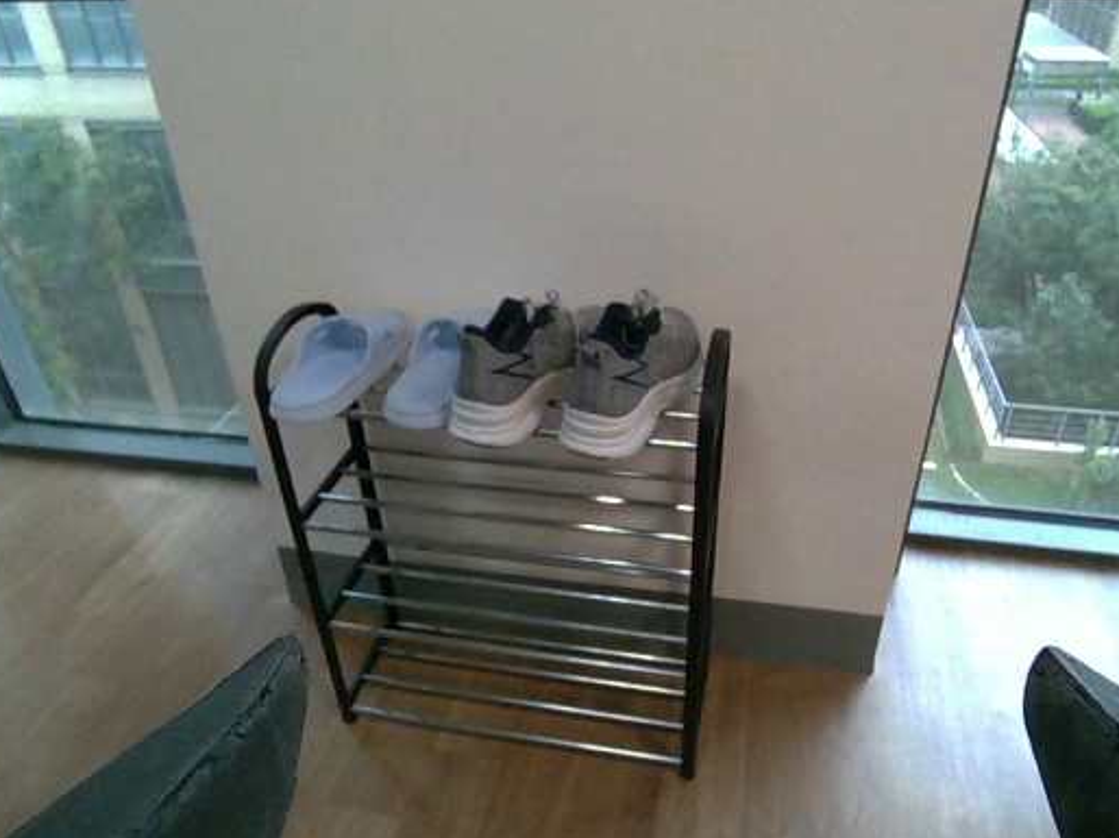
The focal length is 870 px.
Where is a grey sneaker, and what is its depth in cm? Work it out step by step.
Position in the image: (636, 360)
Opposite edges: (576, 451), (675, 310)
Size in pixels = sqrt((675 - 576)^2 + (451 - 310)^2) = 172 px
Real size ≈ 17.6 cm
Depth = focal length * real size / size in pixels = 870 * 17.6 / 172 = 89.0 cm
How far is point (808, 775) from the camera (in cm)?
107.8
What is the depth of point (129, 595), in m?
1.480
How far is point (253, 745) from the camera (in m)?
0.085
